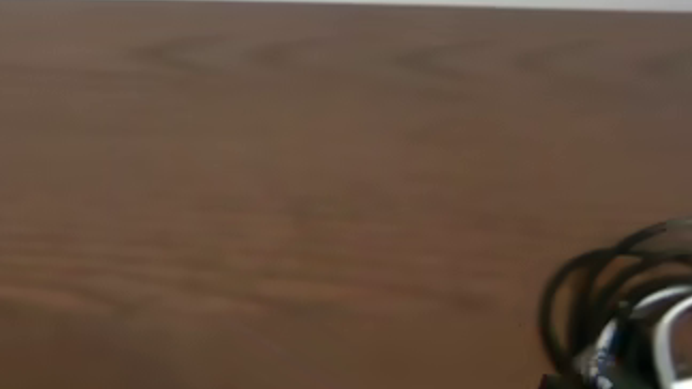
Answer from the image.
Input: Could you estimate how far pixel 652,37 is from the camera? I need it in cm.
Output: 63.5 centimeters
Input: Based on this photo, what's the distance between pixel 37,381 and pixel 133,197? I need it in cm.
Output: 12.5 centimeters
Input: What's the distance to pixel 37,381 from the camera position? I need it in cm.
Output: 27.6 centimeters
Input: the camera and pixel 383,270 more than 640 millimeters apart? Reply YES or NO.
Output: NO
